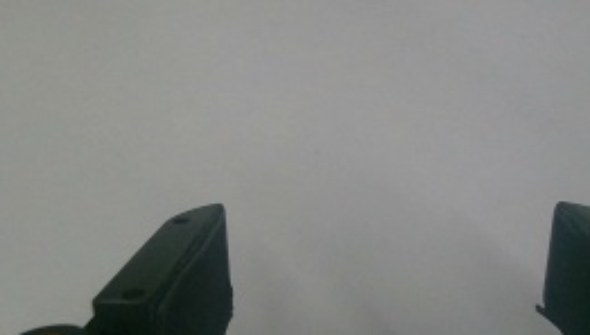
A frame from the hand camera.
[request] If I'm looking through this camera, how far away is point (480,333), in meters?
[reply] Maybe 0.131 m.
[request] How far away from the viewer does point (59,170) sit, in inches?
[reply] Its depth is about 6.8 in.
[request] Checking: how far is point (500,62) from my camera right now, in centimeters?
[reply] It's about 20.2 cm away.
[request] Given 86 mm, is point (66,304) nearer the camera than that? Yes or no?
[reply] No
